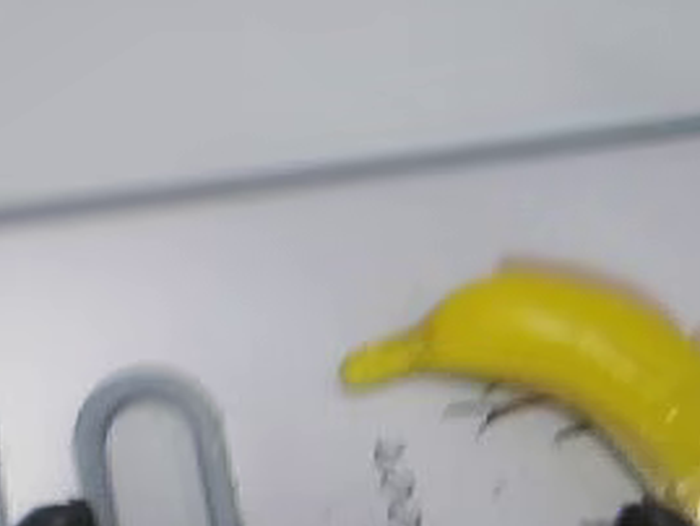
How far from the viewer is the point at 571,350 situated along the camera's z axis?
1.095ft

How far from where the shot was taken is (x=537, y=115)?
1.277ft

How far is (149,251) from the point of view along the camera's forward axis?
35.7 centimetres

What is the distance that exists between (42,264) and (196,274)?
42 millimetres

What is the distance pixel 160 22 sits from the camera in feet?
1.26

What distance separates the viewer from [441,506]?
0.35 metres

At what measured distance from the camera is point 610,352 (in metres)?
0.33

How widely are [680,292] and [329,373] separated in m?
0.11

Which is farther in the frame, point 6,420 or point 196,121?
point 196,121

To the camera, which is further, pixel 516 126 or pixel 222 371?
pixel 516 126

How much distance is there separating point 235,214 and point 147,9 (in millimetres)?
72

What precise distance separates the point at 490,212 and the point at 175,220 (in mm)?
92

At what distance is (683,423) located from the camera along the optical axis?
33.1 cm

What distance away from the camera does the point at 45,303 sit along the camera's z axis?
349 mm

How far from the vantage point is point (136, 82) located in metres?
0.38

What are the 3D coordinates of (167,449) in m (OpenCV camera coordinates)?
(-0.049, 0.050, 0.343)

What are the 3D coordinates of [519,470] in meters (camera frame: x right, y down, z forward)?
(0.047, 0.057, 0.352)

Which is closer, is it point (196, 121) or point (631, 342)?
point (631, 342)

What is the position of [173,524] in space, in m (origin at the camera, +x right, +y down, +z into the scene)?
(-0.047, 0.069, 0.338)

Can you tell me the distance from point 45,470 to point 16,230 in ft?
0.22

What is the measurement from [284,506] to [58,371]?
7.1 cm
